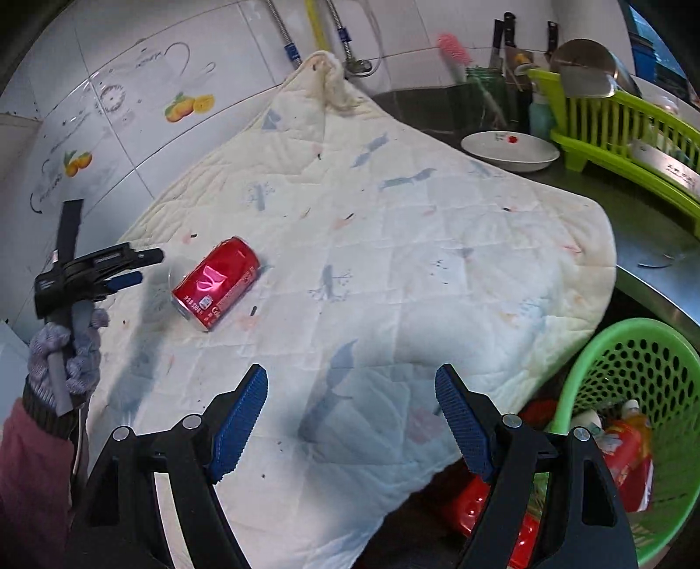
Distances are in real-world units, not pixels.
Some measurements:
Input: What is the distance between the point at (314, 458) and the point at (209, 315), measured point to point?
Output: Somewhere around 0.194 m.
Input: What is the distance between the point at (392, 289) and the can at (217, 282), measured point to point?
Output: Somewhere around 0.190 m.
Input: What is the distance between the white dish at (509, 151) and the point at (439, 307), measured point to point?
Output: Somewhere around 0.402 m.
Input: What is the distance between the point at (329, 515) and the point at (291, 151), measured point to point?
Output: Somewhere around 0.483 m.
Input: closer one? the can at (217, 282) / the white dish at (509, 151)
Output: The nearer one is the can.
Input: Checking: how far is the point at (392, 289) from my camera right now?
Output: Approximately 0.250 m.
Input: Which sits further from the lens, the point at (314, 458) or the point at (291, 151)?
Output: The point at (291, 151) is further.
